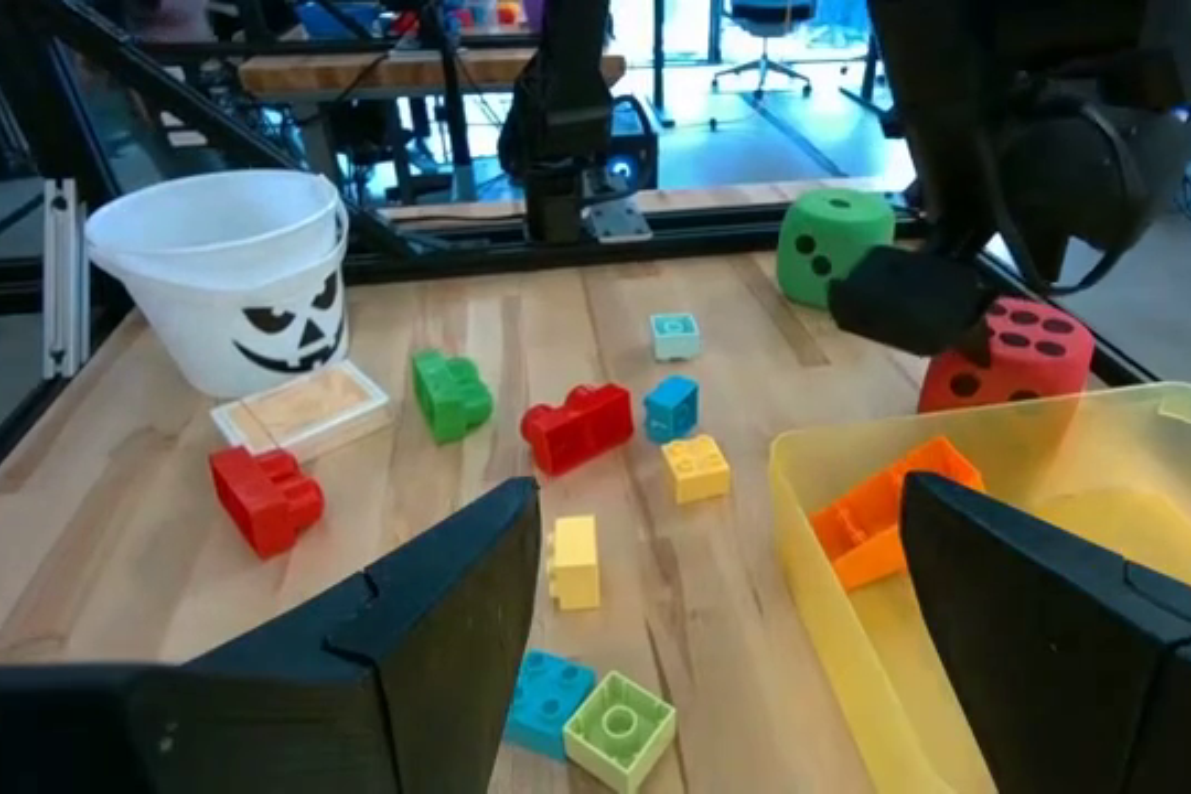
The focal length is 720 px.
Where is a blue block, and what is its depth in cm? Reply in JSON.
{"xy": [552, 682], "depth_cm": 29.4}
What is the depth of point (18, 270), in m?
0.609
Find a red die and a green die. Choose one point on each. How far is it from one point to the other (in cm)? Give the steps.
Red die: pixel (1042, 342), depth ≈ 40.6 cm
Green die: pixel (837, 223), depth ≈ 56.1 cm
Offset in the image plane ≈ 13.1 cm
Depth offset = 56.1 - 40.6 = 15.5 cm
Distance = sqrt(offset in the image plane^2 + depth offset^2) = sqrt(13.1^2 + 15.5^2) = 20.3 cm
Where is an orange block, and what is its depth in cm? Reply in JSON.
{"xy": [856, 526], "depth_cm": 35.4}
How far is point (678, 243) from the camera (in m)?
0.679
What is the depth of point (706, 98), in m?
4.584
